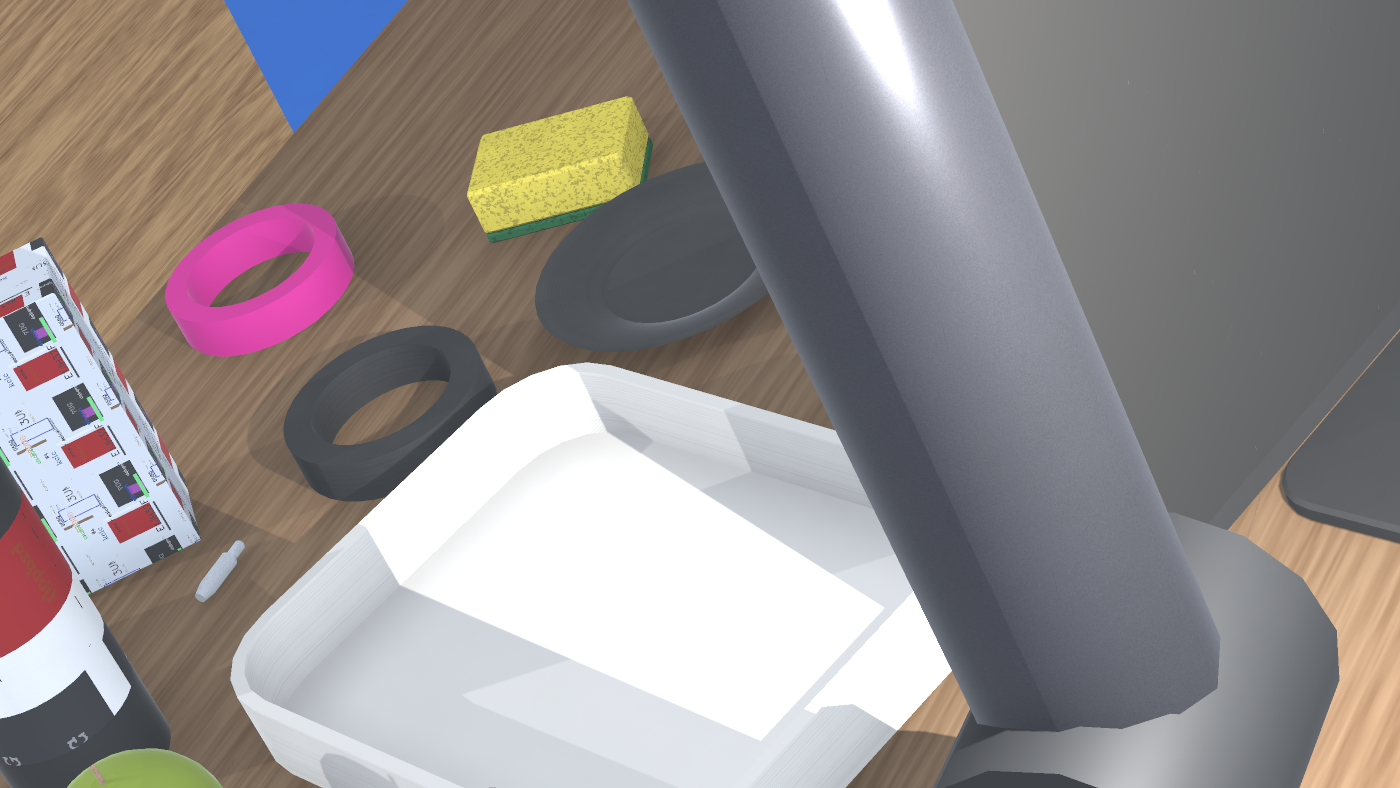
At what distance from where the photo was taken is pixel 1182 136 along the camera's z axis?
1.189m

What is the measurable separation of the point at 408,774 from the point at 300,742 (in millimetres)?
80

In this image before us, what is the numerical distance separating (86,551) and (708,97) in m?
0.834

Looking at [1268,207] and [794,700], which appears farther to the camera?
[794,700]

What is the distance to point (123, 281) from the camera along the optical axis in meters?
3.405

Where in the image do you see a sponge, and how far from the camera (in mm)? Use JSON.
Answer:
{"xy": [558, 168], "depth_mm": 1782}

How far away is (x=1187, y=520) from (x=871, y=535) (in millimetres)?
409

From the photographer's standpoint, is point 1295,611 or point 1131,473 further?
point 1295,611

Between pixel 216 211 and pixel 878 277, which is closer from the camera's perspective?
pixel 878 277

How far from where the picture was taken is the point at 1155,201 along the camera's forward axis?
46.68 inches

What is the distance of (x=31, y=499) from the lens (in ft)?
5.437

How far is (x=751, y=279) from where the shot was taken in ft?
5.523

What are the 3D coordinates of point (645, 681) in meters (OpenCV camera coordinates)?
(-0.024, 0.125, 1.479)

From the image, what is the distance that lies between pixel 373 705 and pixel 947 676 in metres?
0.279

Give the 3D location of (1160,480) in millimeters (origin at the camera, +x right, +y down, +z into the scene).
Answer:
(165, 31, 1219)

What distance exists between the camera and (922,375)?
964 mm

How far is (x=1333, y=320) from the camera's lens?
1276mm

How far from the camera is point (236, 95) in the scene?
138.90 inches
